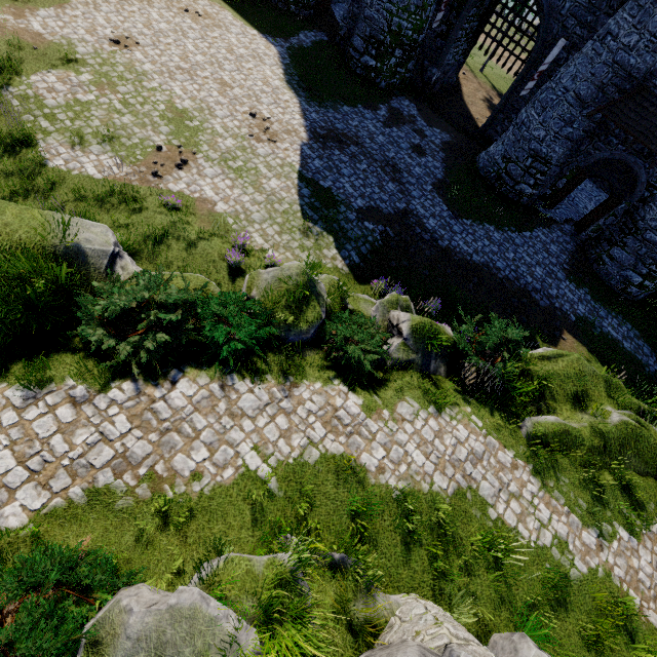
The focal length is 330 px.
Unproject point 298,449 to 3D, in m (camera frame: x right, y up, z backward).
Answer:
(-0.66, -2.64, -7.20)

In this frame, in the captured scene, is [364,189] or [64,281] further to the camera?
[364,189]

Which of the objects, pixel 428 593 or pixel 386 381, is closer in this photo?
pixel 428 593

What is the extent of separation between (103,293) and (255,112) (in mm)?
12874

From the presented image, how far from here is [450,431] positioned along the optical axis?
28.0ft

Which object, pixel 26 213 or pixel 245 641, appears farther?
pixel 26 213

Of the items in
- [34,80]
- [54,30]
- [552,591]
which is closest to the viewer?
[552,591]

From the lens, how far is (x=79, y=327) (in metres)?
6.32

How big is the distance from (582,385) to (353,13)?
24314 mm

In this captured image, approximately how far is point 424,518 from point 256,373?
16.4ft

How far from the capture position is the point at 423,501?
24.5 ft

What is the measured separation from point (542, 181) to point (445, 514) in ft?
62.8

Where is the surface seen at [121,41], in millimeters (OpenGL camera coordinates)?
(-9568, 13272, -15195)

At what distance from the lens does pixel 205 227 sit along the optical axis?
38.4 feet

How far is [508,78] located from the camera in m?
31.1

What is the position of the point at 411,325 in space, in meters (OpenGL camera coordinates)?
(2.36, 0.07, -9.38)

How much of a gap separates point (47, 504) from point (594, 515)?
12.2 metres

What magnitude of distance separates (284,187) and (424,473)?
11966 millimetres

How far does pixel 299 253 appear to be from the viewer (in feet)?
40.9

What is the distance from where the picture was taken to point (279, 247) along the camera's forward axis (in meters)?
12.3

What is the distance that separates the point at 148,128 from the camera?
1321 cm

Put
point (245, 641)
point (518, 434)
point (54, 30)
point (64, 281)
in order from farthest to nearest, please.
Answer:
point (54, 30) > point (518, 434) > point (64, 281) > point (245, 641)

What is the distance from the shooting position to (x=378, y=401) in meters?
8.37
